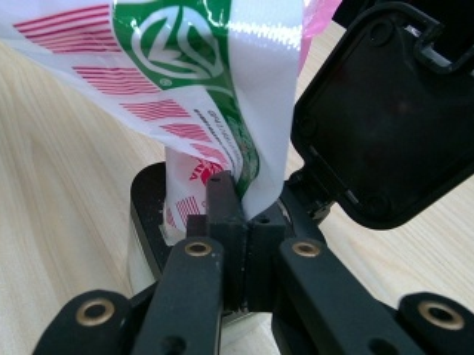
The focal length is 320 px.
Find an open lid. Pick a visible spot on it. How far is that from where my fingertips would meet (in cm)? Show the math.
Where the fingertips would meet: at (230, 196), depth ≈ 11.2 cm
Open lid: at (402, 120), depth ≈ 12.2 cm
Ahead = object depth − fingertip depth = 12.2 − 11.2 = 1.0 cm
Right of the fingertips ≈ 6.6 cm
Down from the fingertips ≈ -2.8 cm
Total distance = √(ahead² + right² + down²) = √(1.0² + 6.6² + (-2.8)²) = 7.2 cm
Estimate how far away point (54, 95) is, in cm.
28.6
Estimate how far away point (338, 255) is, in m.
0.239
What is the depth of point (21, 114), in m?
0.262
